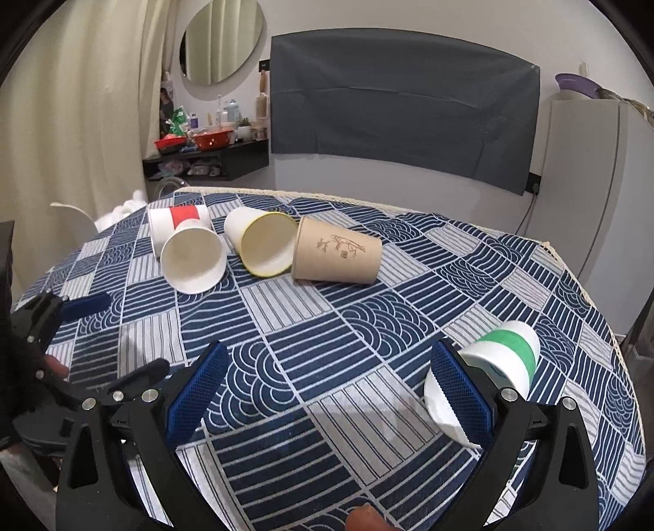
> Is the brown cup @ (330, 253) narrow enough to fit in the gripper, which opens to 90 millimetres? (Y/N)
Y
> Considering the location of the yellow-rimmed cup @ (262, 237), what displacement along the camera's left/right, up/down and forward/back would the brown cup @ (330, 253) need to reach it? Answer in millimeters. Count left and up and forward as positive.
[+73, +20, +22]
